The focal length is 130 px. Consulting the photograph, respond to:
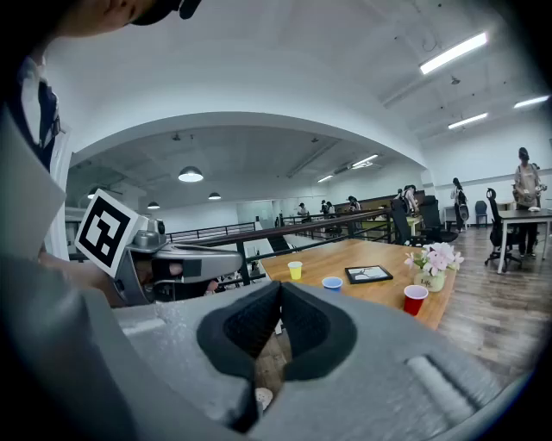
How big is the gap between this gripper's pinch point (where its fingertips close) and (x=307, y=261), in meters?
0.843

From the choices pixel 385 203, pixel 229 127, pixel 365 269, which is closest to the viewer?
pixel 365 269

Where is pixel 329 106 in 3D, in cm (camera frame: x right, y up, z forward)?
(73.3, 159.8, 147.6)

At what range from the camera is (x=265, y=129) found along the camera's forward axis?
9.598ft

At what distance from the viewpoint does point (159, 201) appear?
14.365 ft

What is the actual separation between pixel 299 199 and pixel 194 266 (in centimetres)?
600.7

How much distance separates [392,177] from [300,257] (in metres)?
5.903

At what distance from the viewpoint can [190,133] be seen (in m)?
2.423

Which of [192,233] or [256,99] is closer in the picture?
[256,99]

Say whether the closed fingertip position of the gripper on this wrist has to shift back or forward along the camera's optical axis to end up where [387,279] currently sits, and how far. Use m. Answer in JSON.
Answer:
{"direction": "forward", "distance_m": 0.354}

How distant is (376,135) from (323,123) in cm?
127.4

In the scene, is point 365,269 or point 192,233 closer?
point 365,269

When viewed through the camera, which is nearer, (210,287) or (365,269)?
(210,287)

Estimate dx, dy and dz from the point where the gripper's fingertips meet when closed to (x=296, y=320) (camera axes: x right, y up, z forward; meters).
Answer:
(0.020, -0.026, -0.023)

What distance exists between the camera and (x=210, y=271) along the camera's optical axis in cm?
13.2

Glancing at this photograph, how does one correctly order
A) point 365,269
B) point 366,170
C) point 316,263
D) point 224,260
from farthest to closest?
point 366,170, point 316,263, point 365,269, point 224,260

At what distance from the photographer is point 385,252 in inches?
29.89

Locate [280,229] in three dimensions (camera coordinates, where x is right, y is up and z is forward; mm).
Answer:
(17, -117, 1214)

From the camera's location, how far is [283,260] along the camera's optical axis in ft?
3.169

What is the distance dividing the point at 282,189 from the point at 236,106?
479.7 centimetres

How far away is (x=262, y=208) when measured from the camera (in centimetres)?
585.1

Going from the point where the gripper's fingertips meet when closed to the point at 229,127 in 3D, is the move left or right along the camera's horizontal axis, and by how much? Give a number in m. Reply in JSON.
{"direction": "left", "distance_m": 1.149}

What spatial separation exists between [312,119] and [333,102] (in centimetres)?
72.2

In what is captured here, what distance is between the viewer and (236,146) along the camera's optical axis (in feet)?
11.369

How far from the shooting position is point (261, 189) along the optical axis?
5.575m

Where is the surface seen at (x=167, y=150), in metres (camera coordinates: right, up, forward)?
(-3.030, 1.825, 2.689)

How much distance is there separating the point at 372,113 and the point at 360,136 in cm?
103.6
